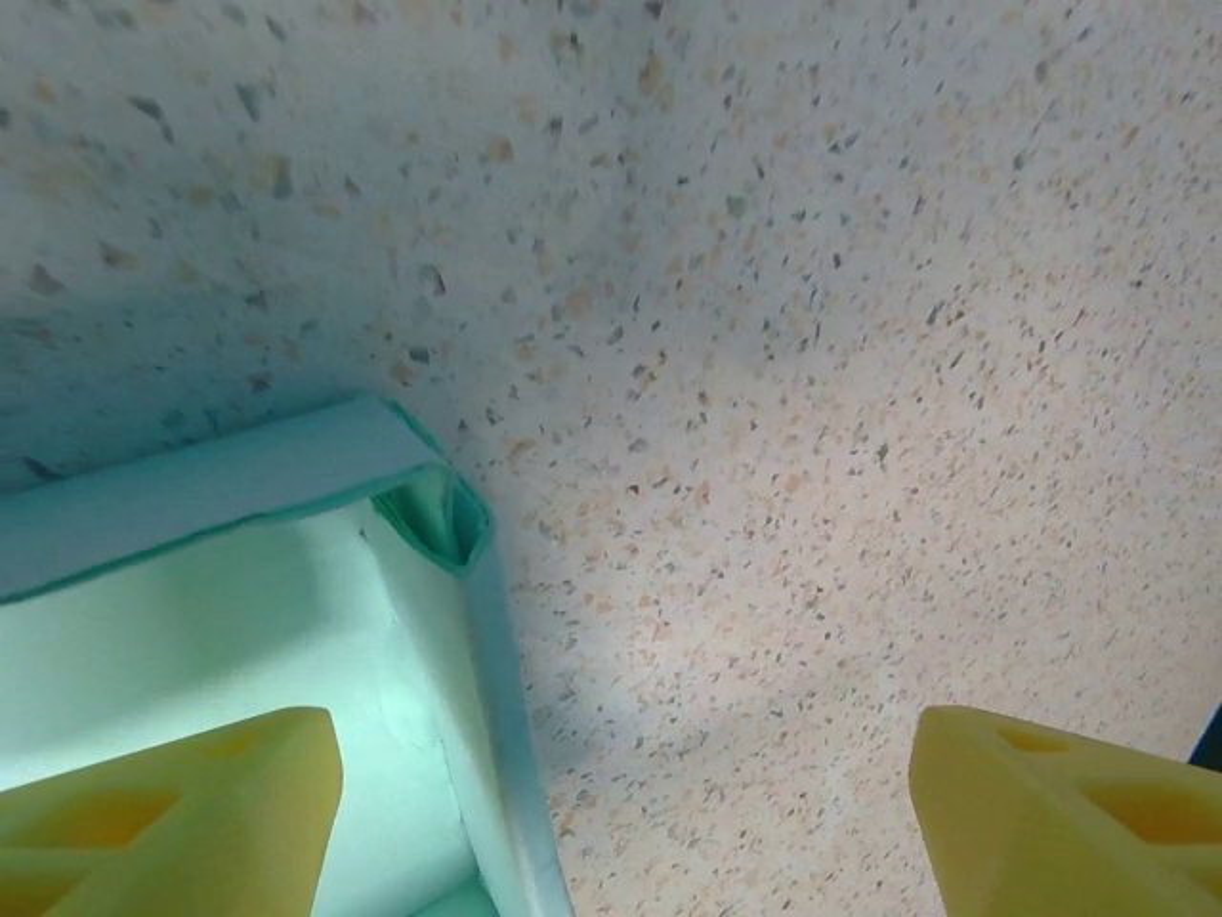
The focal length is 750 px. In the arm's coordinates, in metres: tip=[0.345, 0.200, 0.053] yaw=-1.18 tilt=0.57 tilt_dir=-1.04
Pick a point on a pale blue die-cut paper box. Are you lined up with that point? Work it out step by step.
Pale blue die-cut paper box: pixel (302, 562)
Going straight down, the gripper lands at: (492, 597)
Offset right in the picture: about -0.028 m
Offset up in the picture: about 0.015 m
Picture right, in the arm's axes = (cos(yaw), sin(yaw)) = (cos(-1.18), sin(-1.18)) = (0.381, -0.925)
Picture up, in the arm's axes = (-sin(yaw), cos(yaw)) = (0.925, 0.381)
Move = offset right * picture right + offset up * picture up = -0.028 * (0.381, -0.925) + 0.015 * (0.925, 0.381) = (0.003, 0.032) m
Target = tip + move = (0.345, 0.200) + (0.003, 0.032) = (0.348, 0.232) m
Distance to move = sqrt(0.003^2 + 0.032^2) = 0.032 m
Lined up (within 0.02 m)? 0.032 >= 0.02, so no
